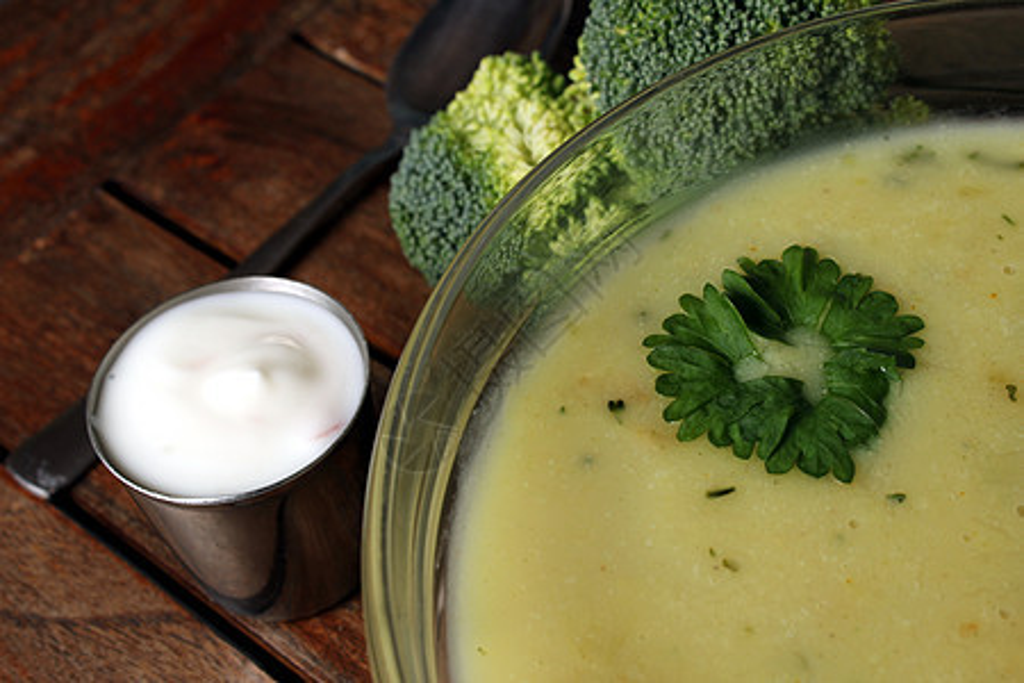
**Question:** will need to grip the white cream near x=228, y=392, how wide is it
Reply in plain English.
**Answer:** In reality, the white cream near x=228, y=392 is 58 millimetres wide.

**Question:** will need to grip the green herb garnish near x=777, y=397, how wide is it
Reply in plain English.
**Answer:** In reality, the green herb garnish near x=777, y=397 is 52 millimetres wide.

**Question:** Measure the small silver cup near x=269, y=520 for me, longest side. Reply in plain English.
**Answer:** End to end, the small silver cup near x=269, y=520 spans about 71 millimetres.

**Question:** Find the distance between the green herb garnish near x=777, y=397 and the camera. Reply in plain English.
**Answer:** The distance between the lens and the green herb garnish near x=777, y=397 is 355 millimetres.

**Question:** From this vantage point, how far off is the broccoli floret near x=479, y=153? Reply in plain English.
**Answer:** In this image, the depth of the broccoli floret near x=479, y=153 is roughly 437 millimetres.

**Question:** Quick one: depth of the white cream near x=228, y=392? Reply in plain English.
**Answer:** The white cream near x=228, y=392 has a depth from the camera of 394 millimetres.

